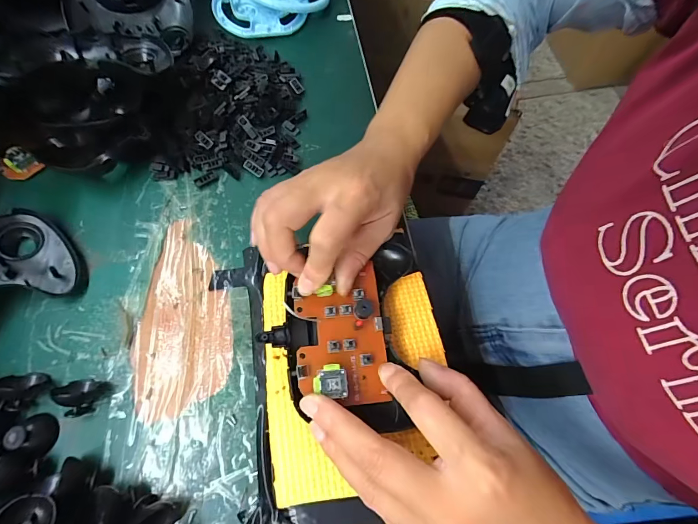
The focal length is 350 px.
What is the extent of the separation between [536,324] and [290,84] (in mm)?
333

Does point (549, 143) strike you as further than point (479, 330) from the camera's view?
Yes

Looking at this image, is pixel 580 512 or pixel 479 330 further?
pixel 479 330

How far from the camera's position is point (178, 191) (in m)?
0.309

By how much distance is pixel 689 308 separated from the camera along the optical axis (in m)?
0.178

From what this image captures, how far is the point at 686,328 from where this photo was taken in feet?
0.583

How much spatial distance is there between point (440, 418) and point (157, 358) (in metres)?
0.201

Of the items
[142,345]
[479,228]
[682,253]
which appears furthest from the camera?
[479,228]

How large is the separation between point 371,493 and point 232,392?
117 millimetres

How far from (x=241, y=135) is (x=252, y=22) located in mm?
164

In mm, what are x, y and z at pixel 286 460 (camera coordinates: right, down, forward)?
(-39, 121, 218)

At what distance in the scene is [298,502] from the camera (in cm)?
20.8

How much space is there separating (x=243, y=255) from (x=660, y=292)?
269 mm

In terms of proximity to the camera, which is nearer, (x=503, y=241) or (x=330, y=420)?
(x=330, y=420)

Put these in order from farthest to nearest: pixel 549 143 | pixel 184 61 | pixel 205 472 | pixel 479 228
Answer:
pixel 549 143 > pixel 479 228 > pixel 184 61 > pixel 205 472

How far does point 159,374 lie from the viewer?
0.824 feet

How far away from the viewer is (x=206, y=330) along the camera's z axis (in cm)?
26.4

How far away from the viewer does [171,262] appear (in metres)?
0.285

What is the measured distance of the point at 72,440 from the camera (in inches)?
9.23

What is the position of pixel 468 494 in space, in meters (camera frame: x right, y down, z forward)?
(0.052, 0.102, 0.159)

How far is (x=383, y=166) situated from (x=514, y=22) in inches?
6.53

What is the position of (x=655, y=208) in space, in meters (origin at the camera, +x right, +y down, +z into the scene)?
(0.157, -0.027, 0.183)

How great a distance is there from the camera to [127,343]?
0.847 feet
